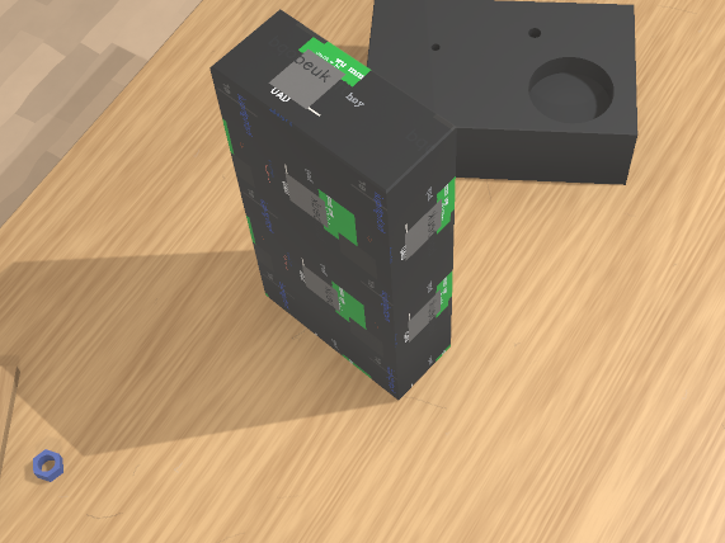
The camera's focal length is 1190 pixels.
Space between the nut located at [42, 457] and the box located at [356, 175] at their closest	13.1 cm
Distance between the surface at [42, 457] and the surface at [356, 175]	23.8 cm
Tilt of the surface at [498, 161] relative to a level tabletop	90 deg
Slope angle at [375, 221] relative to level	90 deg
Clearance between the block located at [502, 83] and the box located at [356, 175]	5.3 cm
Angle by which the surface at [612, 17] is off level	0 deg
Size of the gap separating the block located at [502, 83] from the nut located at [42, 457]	22.1 cm
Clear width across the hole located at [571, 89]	4.4 cm
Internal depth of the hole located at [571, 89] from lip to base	1.3 cm
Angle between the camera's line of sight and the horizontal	59 deg
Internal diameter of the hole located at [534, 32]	0.7 cm
